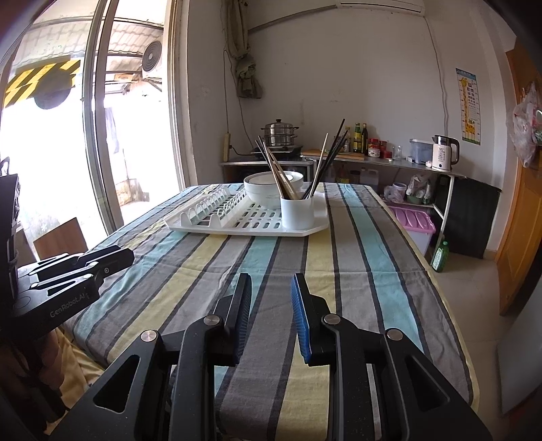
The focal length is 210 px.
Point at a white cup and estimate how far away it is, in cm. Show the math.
Location: (298, 213)
Edge pixels: (281, 214), (314, 213)
Apparent span = √((314 − 281)² + (214 − 213)²) = 33 px
Real span ≈ 6.4 cm
Depth = focal length × real span ÷ apparent span = 210 × 6.4 ÷ 33 = 40.7 cm
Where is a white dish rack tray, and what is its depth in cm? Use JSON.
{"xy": [236, 206], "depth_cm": 53.2}
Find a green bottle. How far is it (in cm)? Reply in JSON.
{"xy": [441, 256], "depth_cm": 112.0}
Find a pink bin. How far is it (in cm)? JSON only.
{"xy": [416, 222], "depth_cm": 121.6}
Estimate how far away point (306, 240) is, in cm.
39.0
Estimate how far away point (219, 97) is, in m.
1.39
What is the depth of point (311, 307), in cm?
8.8
